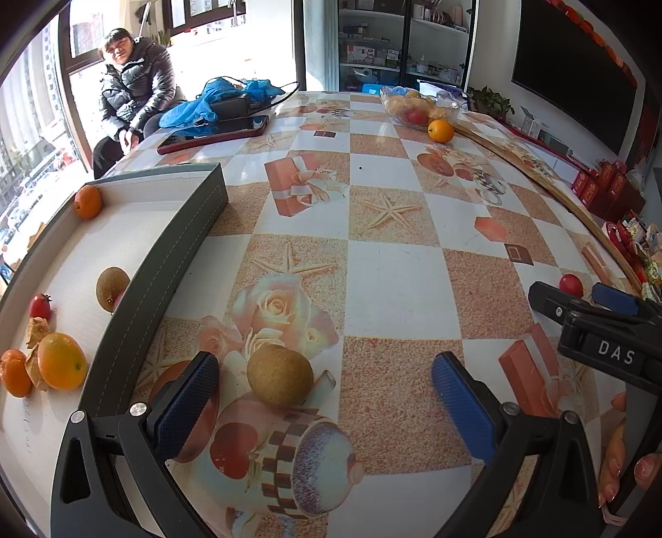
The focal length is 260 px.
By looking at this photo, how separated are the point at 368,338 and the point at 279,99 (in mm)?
487

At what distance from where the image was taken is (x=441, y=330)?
122 millimetres

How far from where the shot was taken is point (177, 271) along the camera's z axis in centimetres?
13.7

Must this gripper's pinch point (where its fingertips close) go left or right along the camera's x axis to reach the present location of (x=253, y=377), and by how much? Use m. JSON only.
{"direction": "left", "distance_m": 0.028}

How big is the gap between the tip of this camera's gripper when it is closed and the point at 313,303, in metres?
0.024

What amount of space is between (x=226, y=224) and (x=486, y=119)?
60.8cm

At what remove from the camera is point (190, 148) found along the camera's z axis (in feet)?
0.891

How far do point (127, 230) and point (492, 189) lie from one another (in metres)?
0.354

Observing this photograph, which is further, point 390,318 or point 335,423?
point 390,318

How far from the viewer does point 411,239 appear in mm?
161

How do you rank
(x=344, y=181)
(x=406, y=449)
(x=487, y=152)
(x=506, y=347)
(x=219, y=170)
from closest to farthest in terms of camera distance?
1. (x=406, y=449)
2. (x=506, y=347)
3. (x=219, y=170)
4. (x=344, y=181)
5. (x=487, y=152)

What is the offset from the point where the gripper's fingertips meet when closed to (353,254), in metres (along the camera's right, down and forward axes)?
(0.018, -0.052, 0.022)

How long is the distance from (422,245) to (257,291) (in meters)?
0.107

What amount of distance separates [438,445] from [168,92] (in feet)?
4.746

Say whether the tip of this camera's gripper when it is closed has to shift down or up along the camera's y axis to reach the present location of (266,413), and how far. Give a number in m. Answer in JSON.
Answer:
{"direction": "down", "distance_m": 0.022}

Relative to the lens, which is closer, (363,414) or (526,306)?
(363,414)

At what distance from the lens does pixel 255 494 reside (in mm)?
75

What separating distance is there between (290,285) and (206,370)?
64 mm

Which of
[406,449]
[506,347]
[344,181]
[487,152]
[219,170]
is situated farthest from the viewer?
[487,152]

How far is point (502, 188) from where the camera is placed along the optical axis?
0.716 ft

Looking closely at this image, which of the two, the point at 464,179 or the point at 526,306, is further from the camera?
the point at 464,179

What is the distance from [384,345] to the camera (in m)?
0.118

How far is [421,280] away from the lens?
14.1 centimetres

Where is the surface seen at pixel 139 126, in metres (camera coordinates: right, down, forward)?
(-0.866, -0.730, 0.775)

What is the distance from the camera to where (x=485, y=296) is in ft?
0.441

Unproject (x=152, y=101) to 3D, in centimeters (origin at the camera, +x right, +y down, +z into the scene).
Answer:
(-81.0, -85.1, 75.5)

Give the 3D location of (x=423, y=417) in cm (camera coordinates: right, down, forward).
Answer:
(4.4, 6.0, 9.6)
